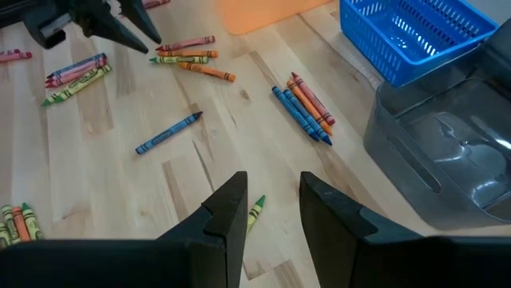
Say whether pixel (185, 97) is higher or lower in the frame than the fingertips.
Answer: Pixel (185, 97) is higher in the frame.
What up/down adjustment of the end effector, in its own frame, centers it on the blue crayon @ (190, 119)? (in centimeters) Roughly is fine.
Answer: Go 3 cm down.
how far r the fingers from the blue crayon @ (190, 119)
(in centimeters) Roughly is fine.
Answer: Distance is 24 cm.
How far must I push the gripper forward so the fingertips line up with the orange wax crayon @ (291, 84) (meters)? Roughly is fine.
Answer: Around 0.24 m to go.
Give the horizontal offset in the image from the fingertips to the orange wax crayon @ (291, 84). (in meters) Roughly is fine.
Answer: 0.04 m to the right, approximately.
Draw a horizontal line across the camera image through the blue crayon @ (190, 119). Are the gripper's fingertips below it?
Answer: Yes.
